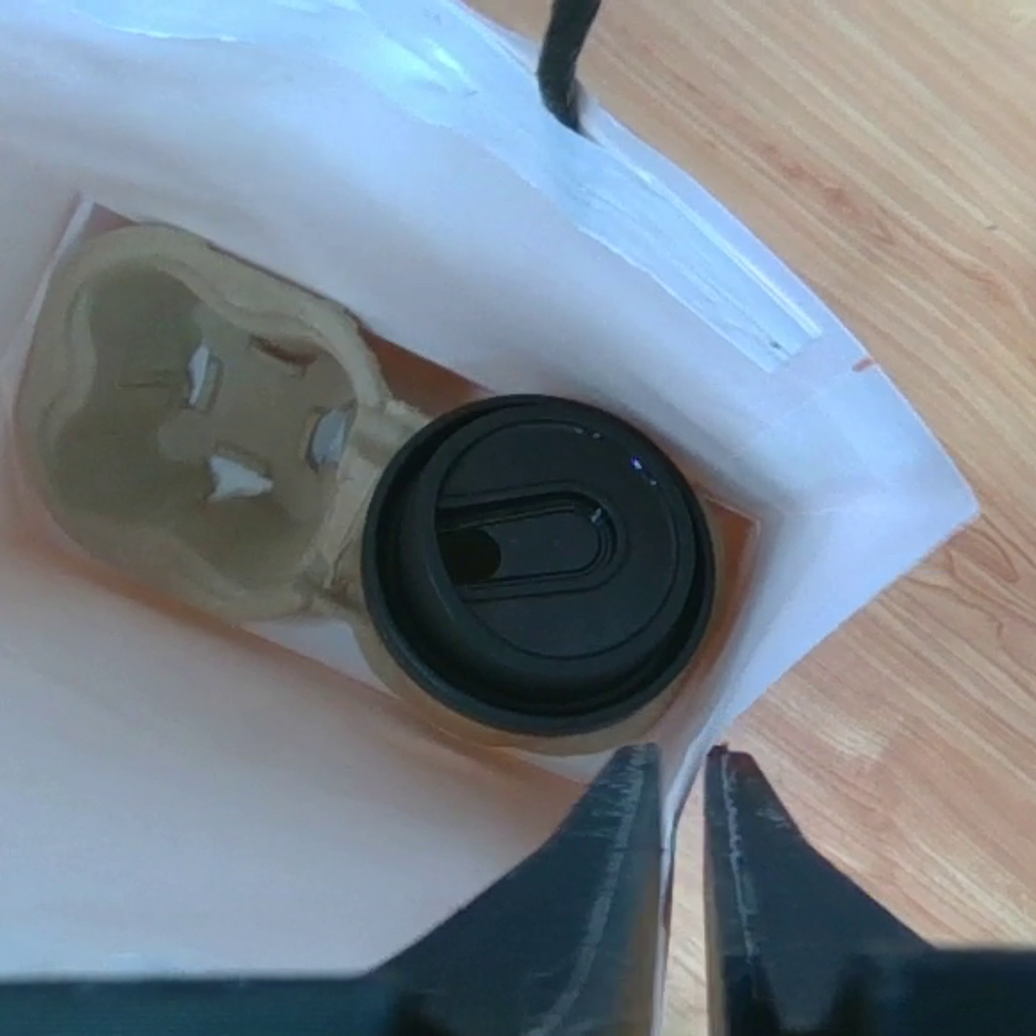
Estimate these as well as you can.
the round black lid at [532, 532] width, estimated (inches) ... 3
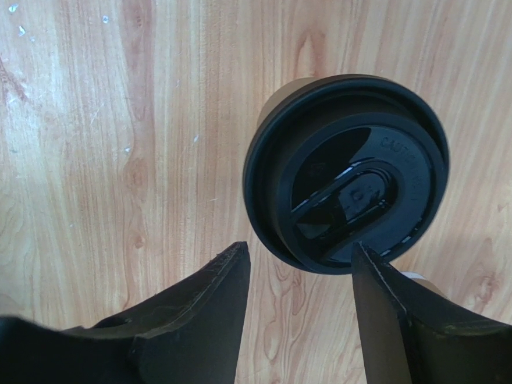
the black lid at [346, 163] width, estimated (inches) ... 3
